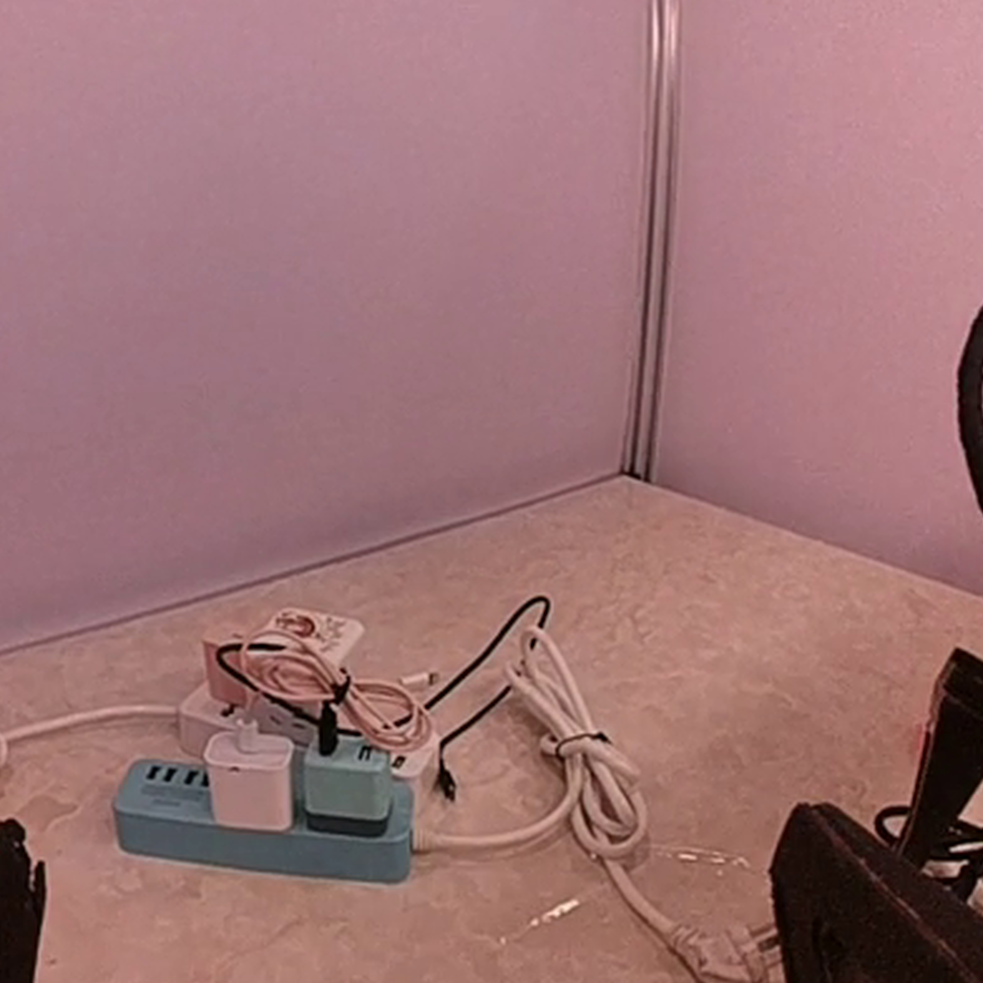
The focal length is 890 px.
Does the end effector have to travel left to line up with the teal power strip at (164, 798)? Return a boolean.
true
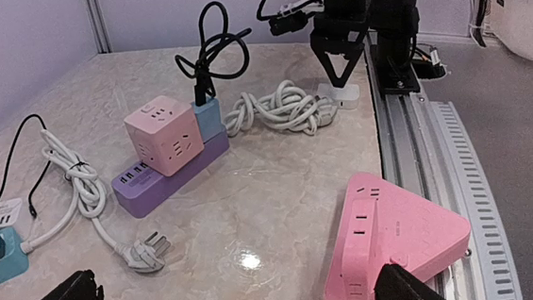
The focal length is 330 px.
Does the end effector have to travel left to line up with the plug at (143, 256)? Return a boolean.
true
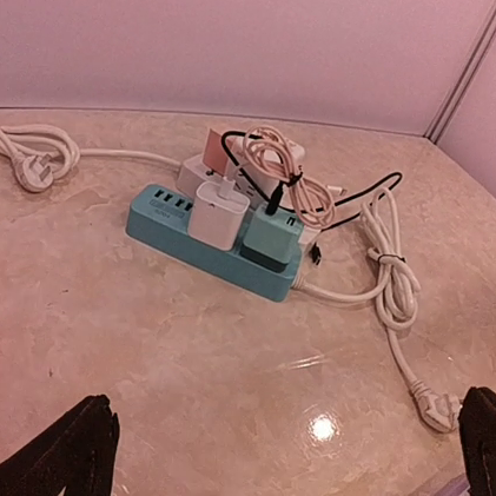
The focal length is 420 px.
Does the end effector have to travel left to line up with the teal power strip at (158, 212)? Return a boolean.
true
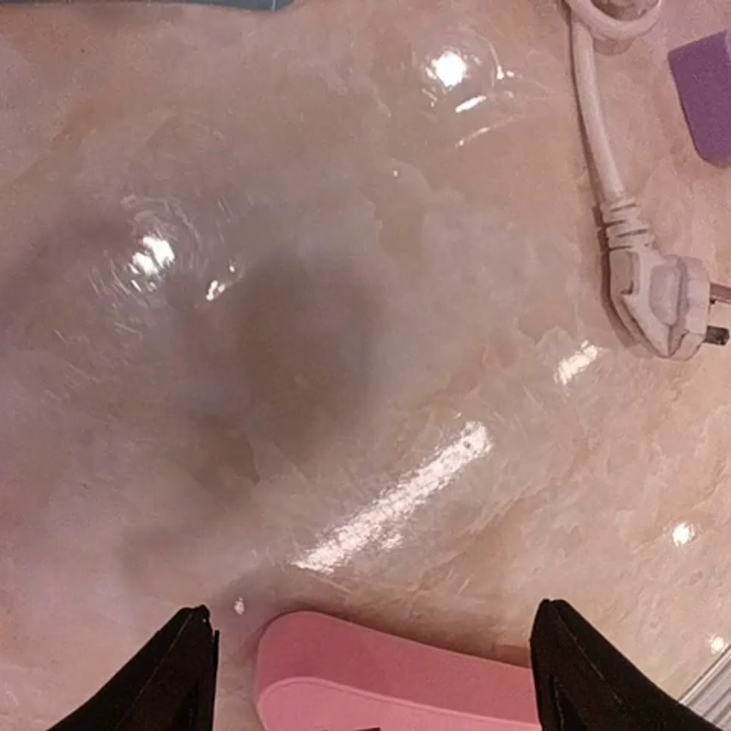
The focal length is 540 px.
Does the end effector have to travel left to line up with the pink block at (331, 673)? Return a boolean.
true
